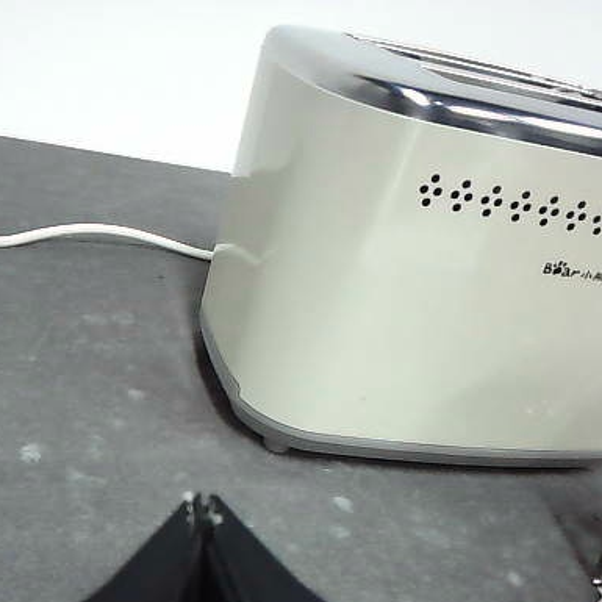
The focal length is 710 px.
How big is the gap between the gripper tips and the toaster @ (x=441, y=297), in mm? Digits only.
209

